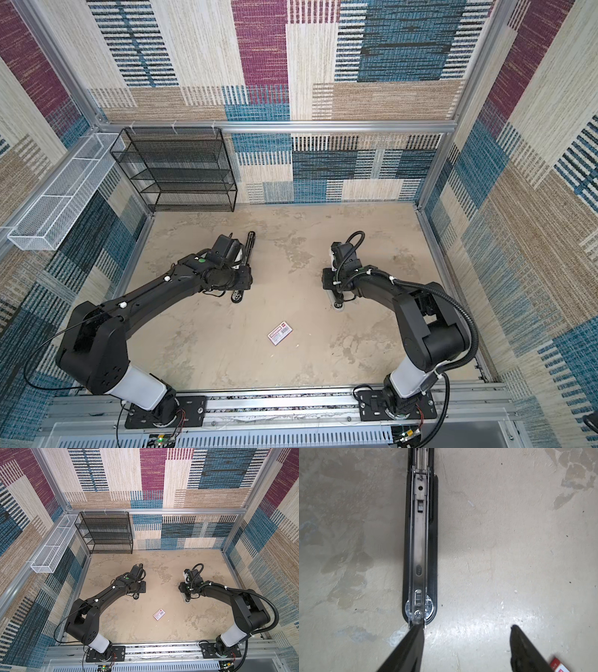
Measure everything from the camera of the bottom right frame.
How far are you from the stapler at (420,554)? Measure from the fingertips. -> Approximately 7.9 centimeters.
